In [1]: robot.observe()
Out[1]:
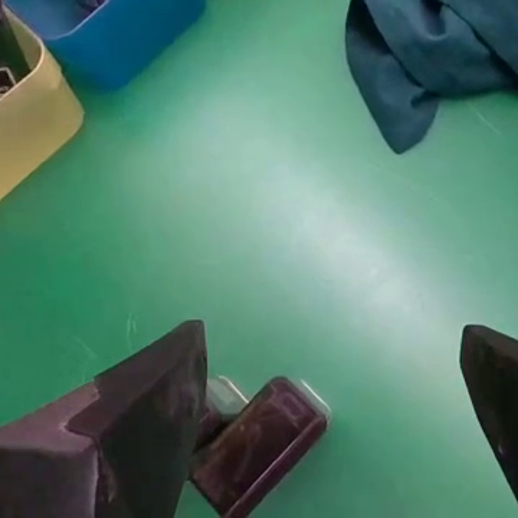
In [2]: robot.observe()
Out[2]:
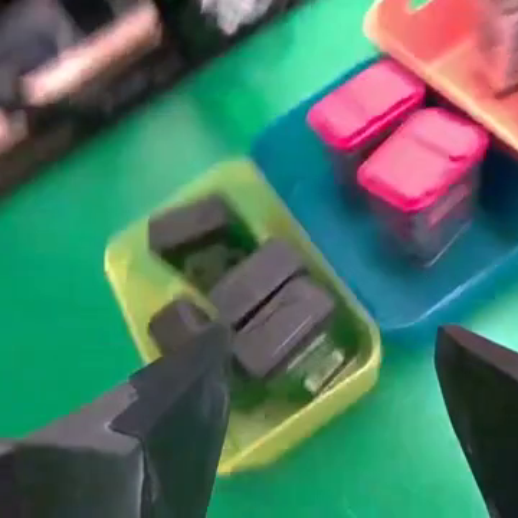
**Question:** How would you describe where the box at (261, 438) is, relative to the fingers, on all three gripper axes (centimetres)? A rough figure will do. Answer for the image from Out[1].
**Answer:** 2 cm to the left / 8 cm down / 6 cm forward

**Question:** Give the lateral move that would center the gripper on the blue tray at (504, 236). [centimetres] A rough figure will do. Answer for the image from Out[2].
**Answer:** 14 cm to the right

